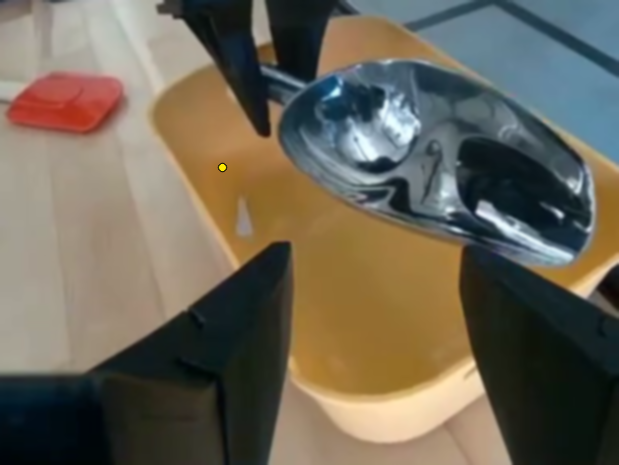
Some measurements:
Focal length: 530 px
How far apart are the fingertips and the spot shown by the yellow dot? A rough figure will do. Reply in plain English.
22 centimetres.
